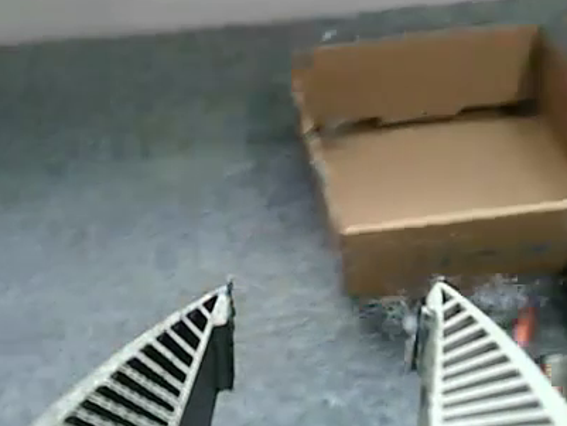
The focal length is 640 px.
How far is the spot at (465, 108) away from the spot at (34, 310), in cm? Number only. 28.5
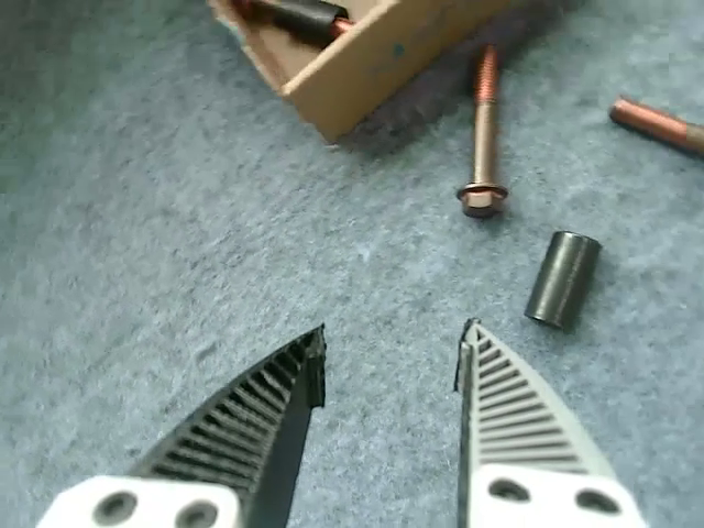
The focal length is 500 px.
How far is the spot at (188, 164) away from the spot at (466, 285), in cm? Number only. 15.9
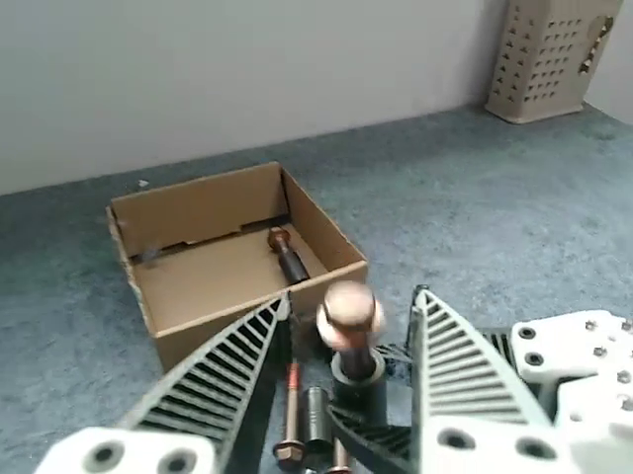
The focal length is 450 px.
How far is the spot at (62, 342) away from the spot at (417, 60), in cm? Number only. 50.2
